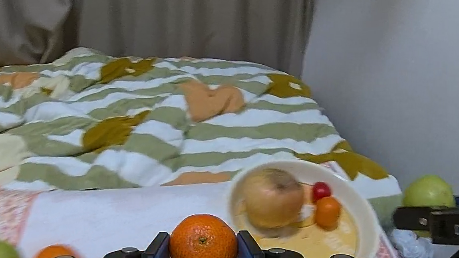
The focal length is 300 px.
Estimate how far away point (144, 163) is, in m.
0.659
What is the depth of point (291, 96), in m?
1.031
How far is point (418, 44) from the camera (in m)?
0.632
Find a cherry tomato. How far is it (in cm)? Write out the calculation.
Location: (328, 207)
Endpoints: (323, 228), (331, 196)
Size in pixels = √((331 − 323)² + (228 − 196)²) = 33 px
Real size ≈ 4.1 cm
Distance from the camera = focal length × real size ÷ size in pixels = 300 × 4.1 ÷ 33 = 37.3 cm
